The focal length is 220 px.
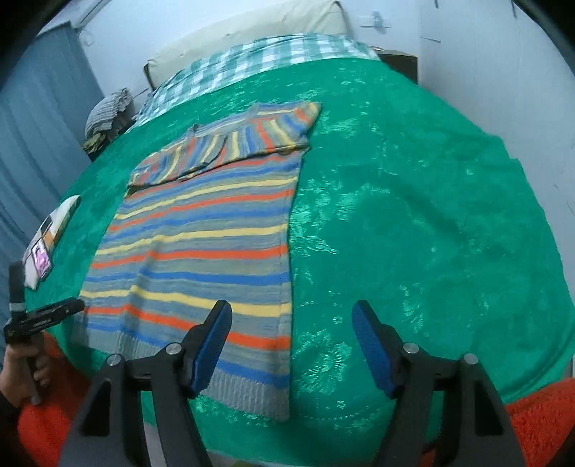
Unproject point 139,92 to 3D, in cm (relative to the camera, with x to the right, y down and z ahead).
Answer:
(-153.5, -157.1, 146.0)

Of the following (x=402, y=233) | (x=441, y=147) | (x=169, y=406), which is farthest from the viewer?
(x=441, y=147)

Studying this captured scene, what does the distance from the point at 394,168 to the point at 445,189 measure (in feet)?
0.21

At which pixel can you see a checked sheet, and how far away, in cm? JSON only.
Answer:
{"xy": [251, 60], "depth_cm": 97.8}

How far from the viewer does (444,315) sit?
0.13 meters

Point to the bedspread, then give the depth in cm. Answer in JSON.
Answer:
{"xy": [413, 215], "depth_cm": 18.6}

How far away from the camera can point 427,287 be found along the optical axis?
0.481ft

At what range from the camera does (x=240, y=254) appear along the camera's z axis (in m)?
0.21

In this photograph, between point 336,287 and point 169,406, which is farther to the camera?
point 336,287

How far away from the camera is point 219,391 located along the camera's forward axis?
5.39 inches

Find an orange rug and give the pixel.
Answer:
(539,423)

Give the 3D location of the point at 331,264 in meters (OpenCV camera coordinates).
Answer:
(0.036, 0.016, 0.180)

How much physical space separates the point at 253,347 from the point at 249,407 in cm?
4.9

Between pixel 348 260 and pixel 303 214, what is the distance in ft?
0.22

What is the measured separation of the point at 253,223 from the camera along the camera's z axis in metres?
0.23

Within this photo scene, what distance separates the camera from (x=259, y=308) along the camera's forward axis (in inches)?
6.74

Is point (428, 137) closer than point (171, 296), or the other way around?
point (171, 296)

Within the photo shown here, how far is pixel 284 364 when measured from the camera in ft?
0.47

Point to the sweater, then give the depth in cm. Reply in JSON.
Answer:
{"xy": [201, 244], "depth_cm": 22.6}

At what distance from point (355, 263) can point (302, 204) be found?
8.7cm

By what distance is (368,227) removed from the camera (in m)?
0.19
